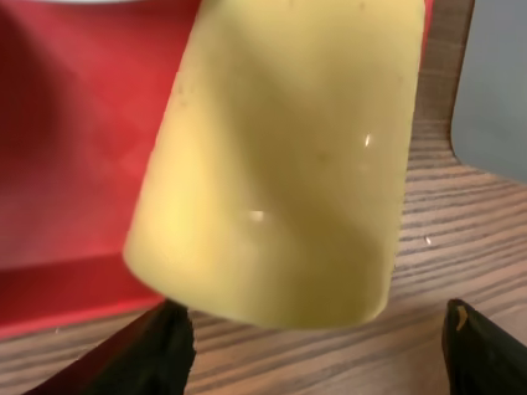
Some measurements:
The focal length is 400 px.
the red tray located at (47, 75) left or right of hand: Left.
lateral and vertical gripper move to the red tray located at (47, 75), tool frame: Left 0.075 m and up 0.049 m.
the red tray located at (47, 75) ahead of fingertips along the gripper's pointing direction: 0.043 m.
